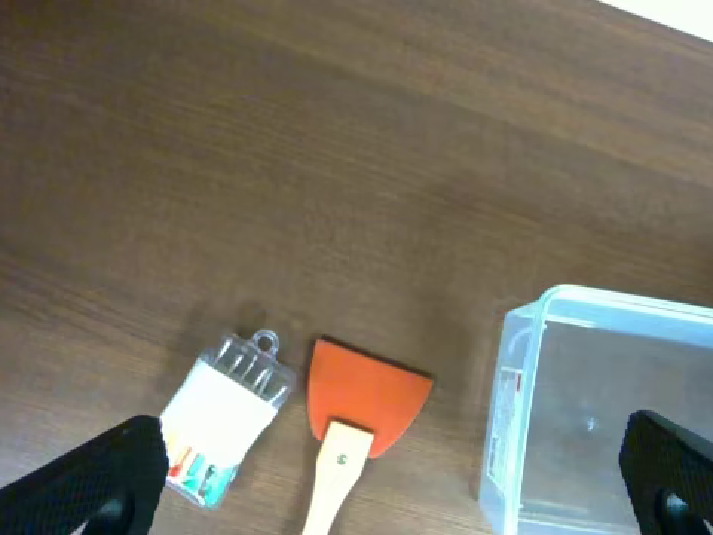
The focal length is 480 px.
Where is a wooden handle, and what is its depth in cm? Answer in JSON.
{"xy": [342, 458], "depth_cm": 35.5}
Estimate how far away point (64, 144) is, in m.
0.380
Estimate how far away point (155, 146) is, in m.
0.388
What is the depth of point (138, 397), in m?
0.359
